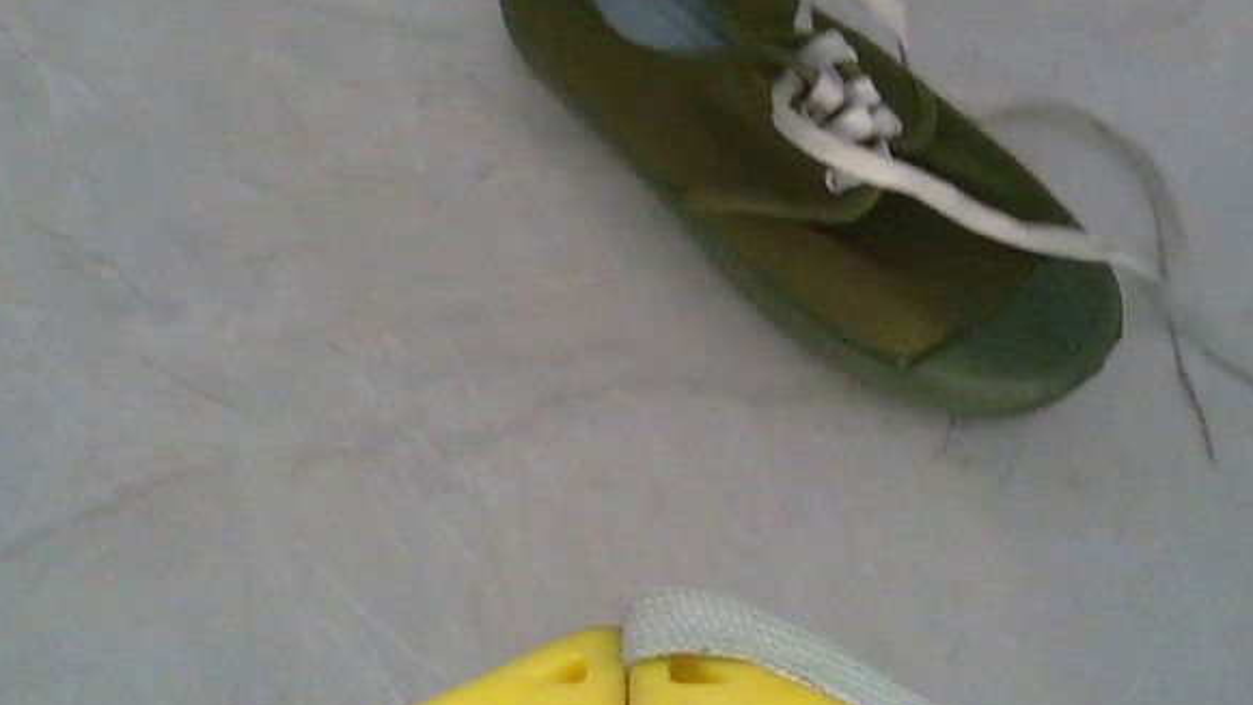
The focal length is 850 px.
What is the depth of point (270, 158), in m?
0.326
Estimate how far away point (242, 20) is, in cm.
34.6
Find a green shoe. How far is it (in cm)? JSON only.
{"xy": [863, 210], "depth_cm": 27.9}
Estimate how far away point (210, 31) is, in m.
0.344
